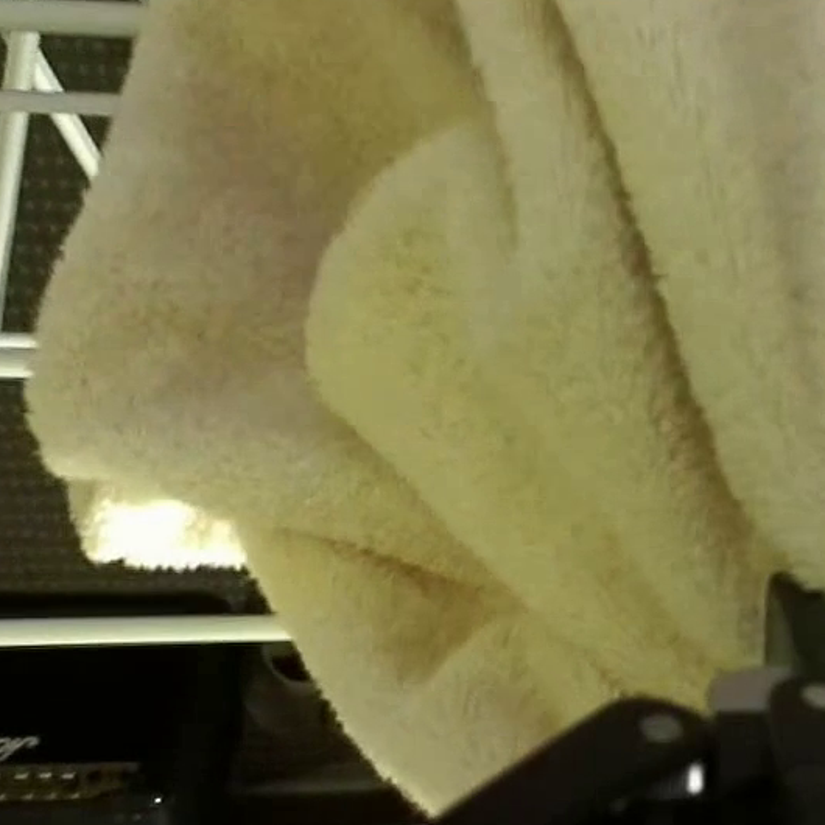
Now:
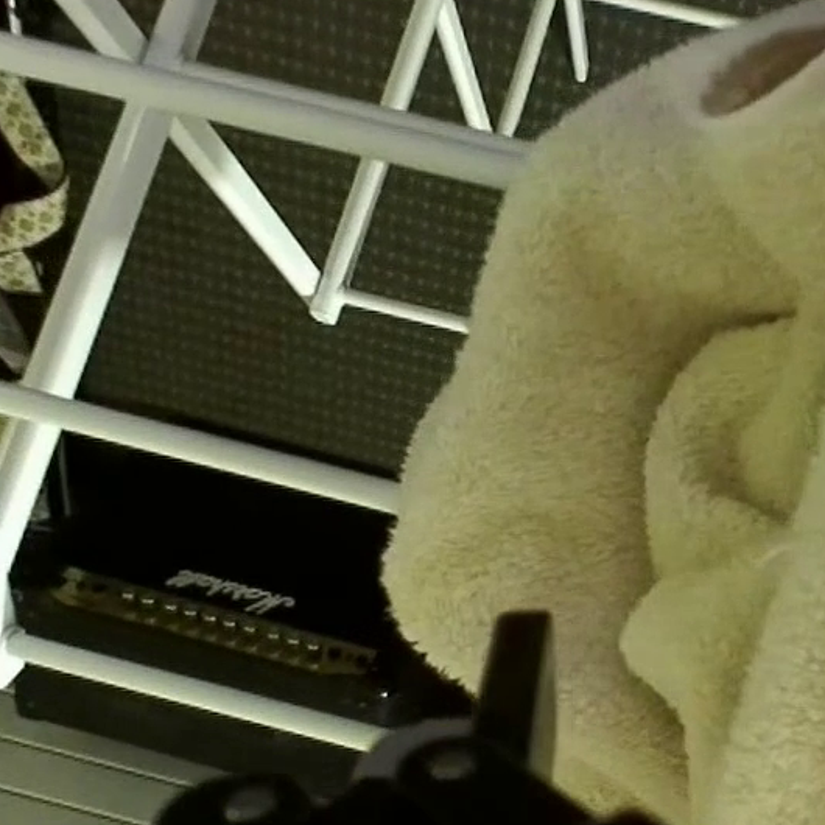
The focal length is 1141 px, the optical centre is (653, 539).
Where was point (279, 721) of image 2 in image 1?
out of view
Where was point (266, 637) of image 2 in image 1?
[15, 779]
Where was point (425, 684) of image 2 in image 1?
[201, 786]
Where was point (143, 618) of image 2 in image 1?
out of view
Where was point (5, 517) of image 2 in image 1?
out of view
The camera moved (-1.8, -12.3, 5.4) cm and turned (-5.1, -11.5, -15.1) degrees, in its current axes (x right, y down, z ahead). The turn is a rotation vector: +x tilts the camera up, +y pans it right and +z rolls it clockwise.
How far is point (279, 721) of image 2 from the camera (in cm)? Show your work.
Same point in image 1: out of view, so can't triangulate
Estimated depth ≈ 41.0 cm
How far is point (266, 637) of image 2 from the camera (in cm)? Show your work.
Same point in image 1: (15, 779)
Lens distortion: small
With the camera's turn undone = (15, 779) rotated by (5.1, 11.5, 15.1) degrees = (267, 530)
Shift in y = 530 - 637 = -107 px
Pixels from centre = 530 - 539 = -9 px
Depth = (focal length * move down - pixels from centre * move ahead) / shift = (1141 * (-12.3) - (-9) * 5.4) / (-107) = (-14034.3 - (-48.6)) / (-107) = -13985.7 / (-107) = 130.7 cm
